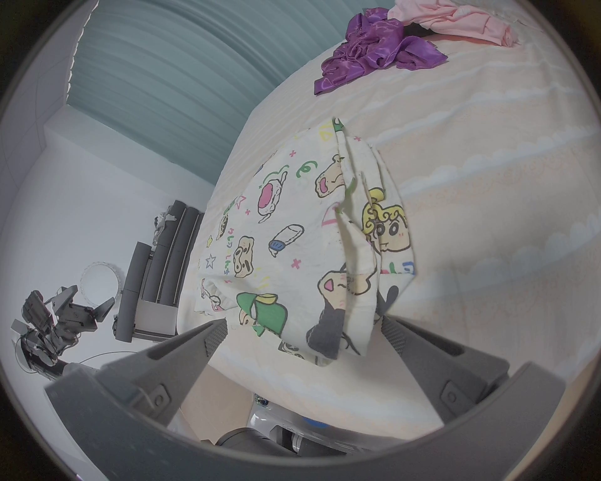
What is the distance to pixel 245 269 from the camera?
0.499ft

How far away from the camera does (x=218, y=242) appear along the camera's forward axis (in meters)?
0.210

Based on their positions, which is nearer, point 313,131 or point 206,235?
point 313,131

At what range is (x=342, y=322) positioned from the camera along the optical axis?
7.6cm

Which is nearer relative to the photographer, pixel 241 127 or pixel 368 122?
pixel 368 122

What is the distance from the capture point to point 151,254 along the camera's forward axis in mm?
1333

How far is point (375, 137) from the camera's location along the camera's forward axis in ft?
0.488

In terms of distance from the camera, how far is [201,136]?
4.615ft

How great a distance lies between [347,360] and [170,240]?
1984 millimetres

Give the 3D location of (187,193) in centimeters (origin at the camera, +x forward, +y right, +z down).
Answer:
(172.4, -140.7, -58.6)

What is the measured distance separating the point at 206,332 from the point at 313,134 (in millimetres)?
180

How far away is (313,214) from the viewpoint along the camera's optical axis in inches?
4.84

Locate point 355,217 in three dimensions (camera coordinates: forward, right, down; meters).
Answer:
(0.107, 0.038, -0.016)

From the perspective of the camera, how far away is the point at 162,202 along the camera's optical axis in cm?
160.4

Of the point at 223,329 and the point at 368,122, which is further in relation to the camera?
the point at 368,122

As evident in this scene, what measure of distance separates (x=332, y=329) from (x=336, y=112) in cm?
29.4

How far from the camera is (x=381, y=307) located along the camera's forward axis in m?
0.082

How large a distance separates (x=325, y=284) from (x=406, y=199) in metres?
0.088

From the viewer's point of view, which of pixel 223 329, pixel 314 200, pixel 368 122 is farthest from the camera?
pixel 368 122

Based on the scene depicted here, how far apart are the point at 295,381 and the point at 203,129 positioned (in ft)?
6.772

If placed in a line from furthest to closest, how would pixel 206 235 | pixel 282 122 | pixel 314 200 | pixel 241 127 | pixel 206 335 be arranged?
pixel 241 127 > pixel 206 235 > pixel 282 122 > pixel 314 200 > pixel 206 335

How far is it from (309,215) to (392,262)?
0.069 m

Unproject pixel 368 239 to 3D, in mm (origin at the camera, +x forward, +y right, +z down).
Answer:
(100, 44, -1)
